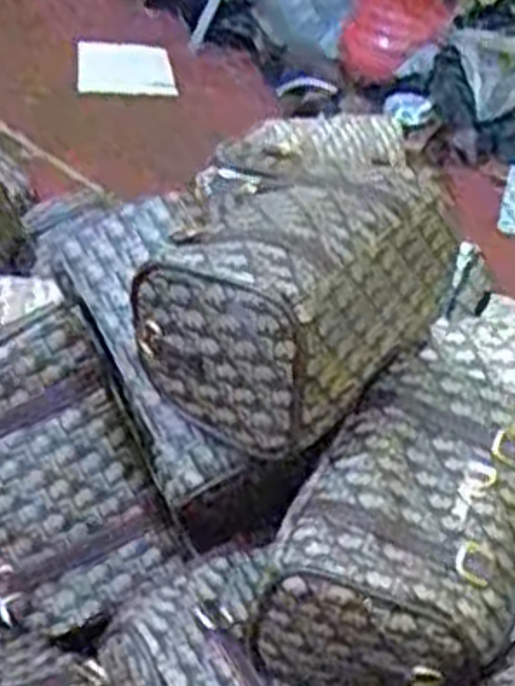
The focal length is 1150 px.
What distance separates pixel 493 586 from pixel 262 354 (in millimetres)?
197

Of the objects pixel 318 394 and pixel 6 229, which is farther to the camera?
pixel 6 229

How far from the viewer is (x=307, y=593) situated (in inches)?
25.90

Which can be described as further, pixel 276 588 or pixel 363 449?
pixel 363 449

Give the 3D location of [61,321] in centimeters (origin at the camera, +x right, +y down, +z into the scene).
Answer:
(-13.7, -1.4, 82.5)

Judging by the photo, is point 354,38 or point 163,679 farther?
point 354,38

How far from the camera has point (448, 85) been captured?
2338 millimetres

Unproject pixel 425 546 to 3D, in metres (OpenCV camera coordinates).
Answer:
(0.101, 0.122, 0.680)

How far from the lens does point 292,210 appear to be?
2.533 feet

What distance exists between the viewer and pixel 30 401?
2.659ft

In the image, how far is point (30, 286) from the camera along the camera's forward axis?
4.321 feet

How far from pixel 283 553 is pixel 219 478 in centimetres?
11.5

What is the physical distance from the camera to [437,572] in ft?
2.180

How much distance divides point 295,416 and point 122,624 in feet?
0.579

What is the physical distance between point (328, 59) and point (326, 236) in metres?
2.258

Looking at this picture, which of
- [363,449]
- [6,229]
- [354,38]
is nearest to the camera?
[363,449]

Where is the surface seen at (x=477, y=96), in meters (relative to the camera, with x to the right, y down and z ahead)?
(0.439, -0.489, 2.309)

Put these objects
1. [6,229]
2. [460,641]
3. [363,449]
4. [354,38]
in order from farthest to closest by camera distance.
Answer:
[354,38] > [6,229] > [363,449] > [460,641]

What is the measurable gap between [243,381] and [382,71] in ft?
5.731

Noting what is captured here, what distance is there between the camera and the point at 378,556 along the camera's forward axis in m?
0.666

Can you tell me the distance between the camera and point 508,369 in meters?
0.860

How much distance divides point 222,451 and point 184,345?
0.088m

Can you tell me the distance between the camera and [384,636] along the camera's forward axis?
654 millimetres
